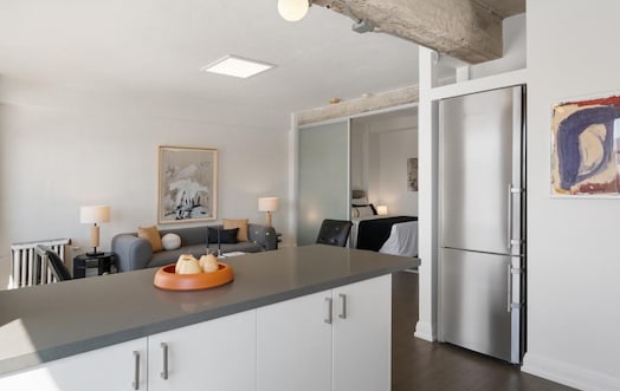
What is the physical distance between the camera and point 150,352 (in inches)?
49.0

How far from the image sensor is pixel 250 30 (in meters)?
3.28

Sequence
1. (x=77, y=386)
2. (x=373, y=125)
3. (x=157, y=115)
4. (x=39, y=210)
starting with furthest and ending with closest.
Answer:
(x=373, y=125) → (x=157, y=115) → (x=39, y=210) → (x=77, y=386)

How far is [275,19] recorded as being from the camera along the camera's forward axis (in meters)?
3.09

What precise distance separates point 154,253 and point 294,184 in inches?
120

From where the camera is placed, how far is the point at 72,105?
4.97m

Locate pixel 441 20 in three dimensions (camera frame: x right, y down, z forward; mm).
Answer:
(898, -1203, 2681)

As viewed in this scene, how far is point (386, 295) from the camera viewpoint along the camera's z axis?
7.09ft

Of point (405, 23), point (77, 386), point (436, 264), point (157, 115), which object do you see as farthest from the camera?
point (157, 115)

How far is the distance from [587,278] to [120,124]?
5.53m

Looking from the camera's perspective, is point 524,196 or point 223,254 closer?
point 524,196

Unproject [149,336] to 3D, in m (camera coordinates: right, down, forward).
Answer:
(-0.52, 0.45, 1.23)

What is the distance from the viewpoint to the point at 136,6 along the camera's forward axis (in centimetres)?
275

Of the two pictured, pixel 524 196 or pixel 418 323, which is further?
pixel 418 323

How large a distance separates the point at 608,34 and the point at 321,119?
4.82 meters

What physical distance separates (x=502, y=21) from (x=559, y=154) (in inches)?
54.9

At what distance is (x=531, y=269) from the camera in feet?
9.23

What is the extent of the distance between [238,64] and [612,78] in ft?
10.6

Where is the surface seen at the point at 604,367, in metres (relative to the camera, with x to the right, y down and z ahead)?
(1.79, 1.05, 2.53)

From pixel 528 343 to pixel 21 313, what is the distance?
9.94ft

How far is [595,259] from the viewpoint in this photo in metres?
2.54

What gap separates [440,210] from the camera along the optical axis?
11.1 ft

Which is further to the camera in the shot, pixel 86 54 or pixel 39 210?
pixel 39 210
